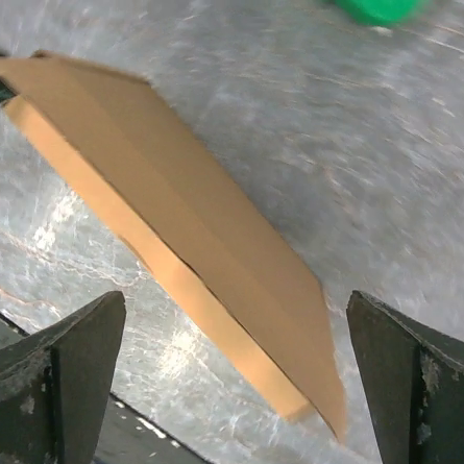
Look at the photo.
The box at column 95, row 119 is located 10 cm from the end effector's fingertips.
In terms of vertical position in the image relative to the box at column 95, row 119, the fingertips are further down.
